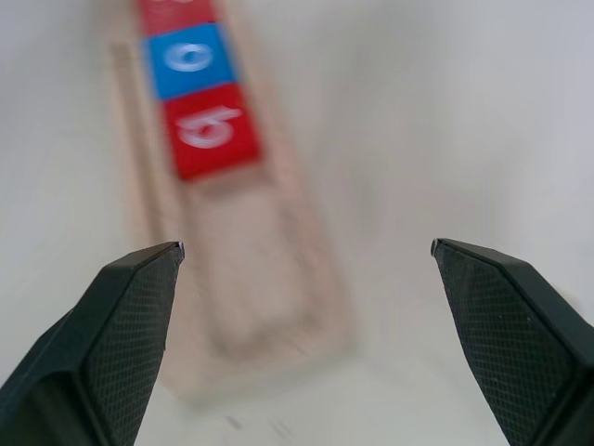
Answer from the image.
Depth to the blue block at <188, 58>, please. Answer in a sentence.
The z-distance from the camera to the blue block at <188, 58> is 14.9 centimetres.
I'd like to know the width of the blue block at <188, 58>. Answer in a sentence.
The real-world width of the blue block at <188, 58> is close to 3.1 centimetres.
